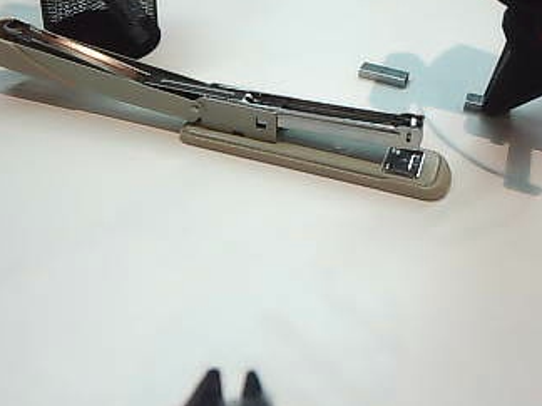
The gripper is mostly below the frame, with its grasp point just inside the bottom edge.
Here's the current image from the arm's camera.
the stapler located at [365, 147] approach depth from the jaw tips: 30.3 centimeters
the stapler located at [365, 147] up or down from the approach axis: Down
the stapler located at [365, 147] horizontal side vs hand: Right
